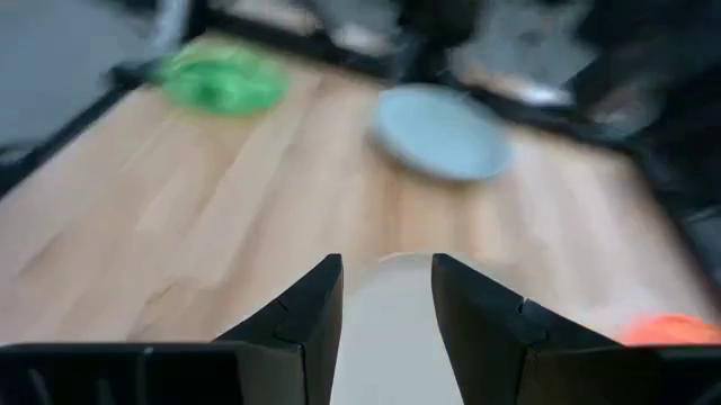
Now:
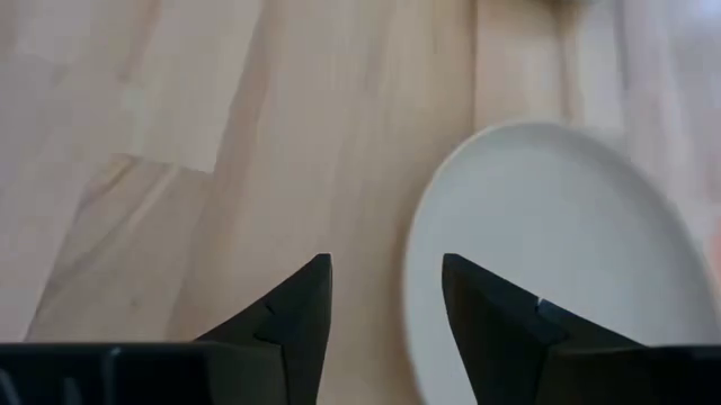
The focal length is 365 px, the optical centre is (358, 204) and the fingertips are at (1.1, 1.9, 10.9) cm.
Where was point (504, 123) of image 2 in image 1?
[417, 251]
